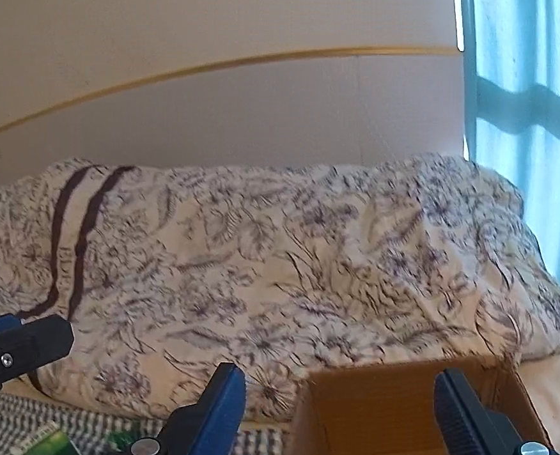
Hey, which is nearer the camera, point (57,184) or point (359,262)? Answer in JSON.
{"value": "point (359,262)"}
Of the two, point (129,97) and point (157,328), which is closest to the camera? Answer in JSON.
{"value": "point (157,328)"}
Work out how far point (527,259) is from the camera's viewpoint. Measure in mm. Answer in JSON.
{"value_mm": 599}
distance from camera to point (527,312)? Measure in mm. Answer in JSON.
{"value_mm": 470}
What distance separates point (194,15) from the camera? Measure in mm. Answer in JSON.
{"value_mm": 1186}
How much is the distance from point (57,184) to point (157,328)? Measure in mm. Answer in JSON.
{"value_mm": 550}
